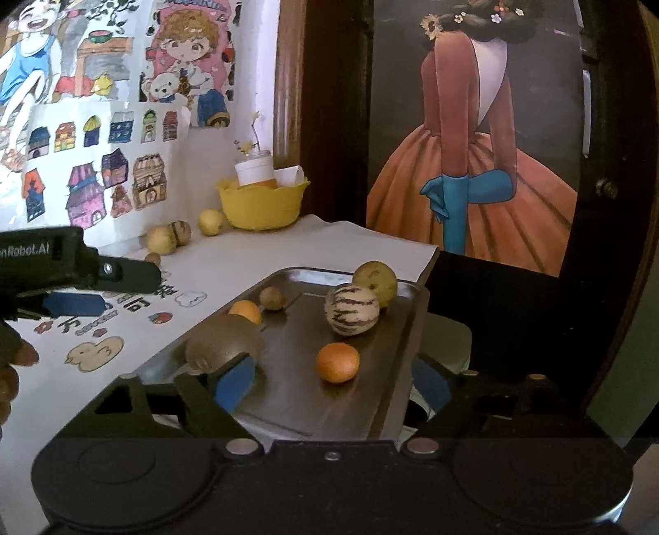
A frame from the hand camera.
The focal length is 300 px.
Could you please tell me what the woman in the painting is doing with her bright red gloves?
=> Her gloves are actually blue, and she is holding her hands together in front of her.
Camera distance of the dark metal tray at <395, 383>? Answer in a sentence.
=> The depth is 215 mm.
Measure the striped melon at <351, 310> to the yellow bowl at <263, 206>, straight line. Answer in a sentence.
=> It's about 380 mm.
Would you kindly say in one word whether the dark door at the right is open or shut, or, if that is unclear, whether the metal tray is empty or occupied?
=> Occupied
Which object, the green-brown fruit at <375, 283> or the striped melon at <351, 310>, has more distance to the camera? Tell me briefly.
=> Looks like the green-brown fruit.
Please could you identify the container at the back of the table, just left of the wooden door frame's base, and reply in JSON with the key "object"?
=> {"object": "yellow bowl"}
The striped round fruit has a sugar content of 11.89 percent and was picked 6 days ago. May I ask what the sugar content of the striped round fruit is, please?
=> The sugar content of the striped round fruit is 11.89 percent.
